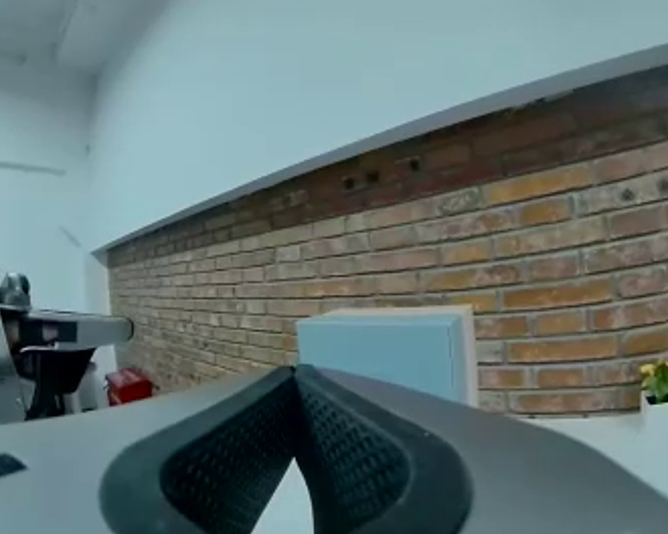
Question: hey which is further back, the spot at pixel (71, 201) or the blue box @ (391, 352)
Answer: spot at pixel (71, 201)

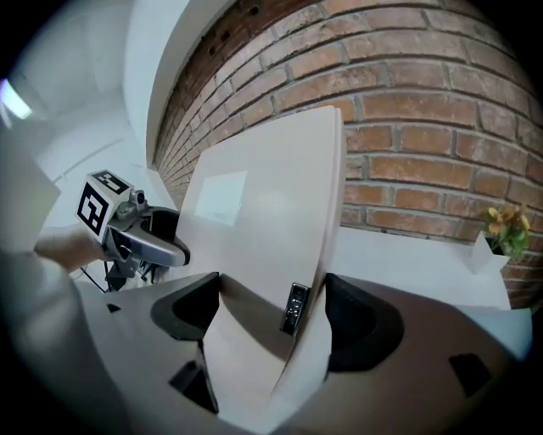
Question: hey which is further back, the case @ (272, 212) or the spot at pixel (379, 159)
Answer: spot at pixel (379, 159)

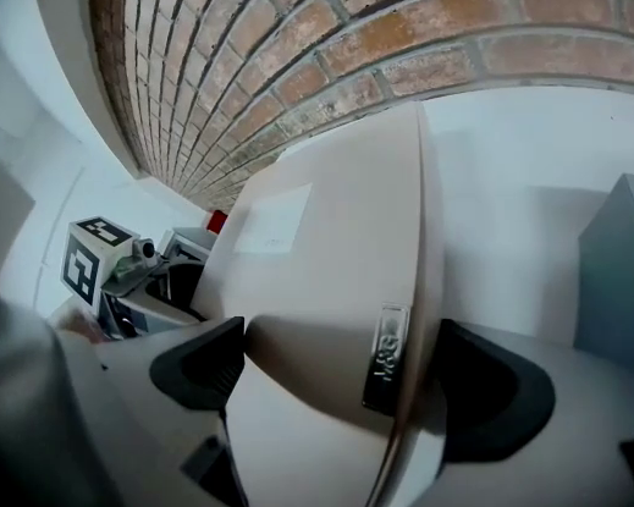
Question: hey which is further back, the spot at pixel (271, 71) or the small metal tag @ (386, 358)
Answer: spot at pixel (271, 71)

